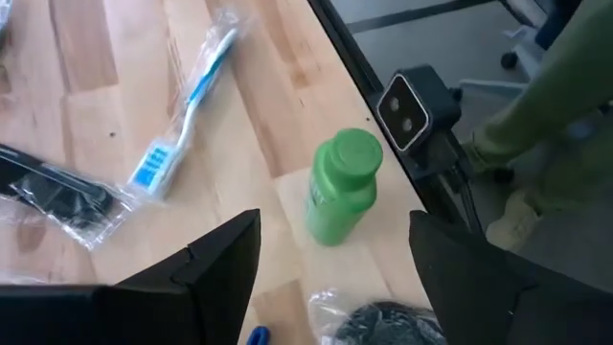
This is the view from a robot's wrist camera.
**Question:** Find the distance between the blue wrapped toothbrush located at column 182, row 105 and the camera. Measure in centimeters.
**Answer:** 24.6 centimetres

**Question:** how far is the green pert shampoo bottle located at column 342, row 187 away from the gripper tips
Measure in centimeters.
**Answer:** 2.7 centimetres

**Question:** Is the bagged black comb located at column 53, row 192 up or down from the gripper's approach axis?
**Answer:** down

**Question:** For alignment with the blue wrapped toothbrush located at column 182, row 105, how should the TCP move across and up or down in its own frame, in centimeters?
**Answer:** left 11.1 centimetres, then up 2.4 centimetres

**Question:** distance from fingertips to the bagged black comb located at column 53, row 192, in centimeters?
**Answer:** 20.1 centimetres

